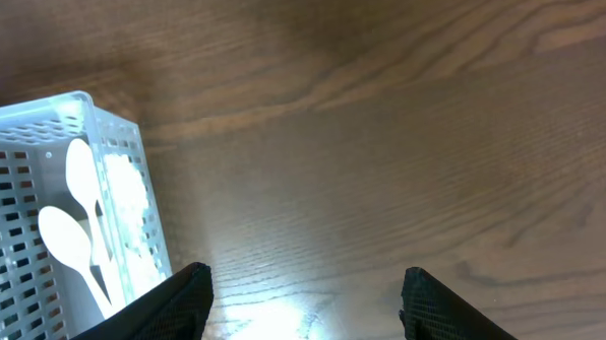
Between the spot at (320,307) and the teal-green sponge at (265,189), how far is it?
can't see any teal-green sponge
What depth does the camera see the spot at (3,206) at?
10.8 in
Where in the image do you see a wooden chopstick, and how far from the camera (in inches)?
wooden chopstick not found
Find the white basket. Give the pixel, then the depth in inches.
(135,192), 11.3 in
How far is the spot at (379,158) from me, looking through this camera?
12.6 in
